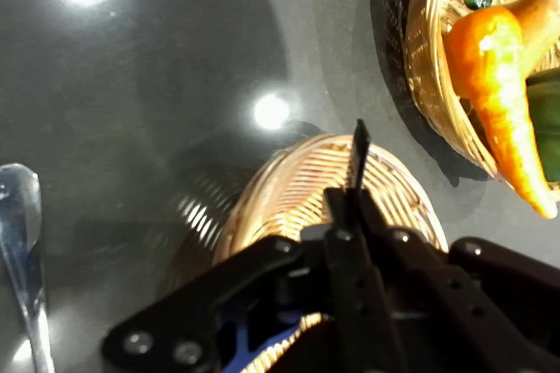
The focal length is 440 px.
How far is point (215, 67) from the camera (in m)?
0.246
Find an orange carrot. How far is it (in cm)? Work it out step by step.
Location: (483, 40)
Edges: (477, 11), (512, 186)
Size in the image = √((512 - 477)² + (186 - 11)²) = 178 px
True size ≈ 11.1 cm
Depth = focal length · true size / size in the image = 440 · 11.1 / 178 = 27.4 cm
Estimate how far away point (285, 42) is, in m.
0.274
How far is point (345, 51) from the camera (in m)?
0.303
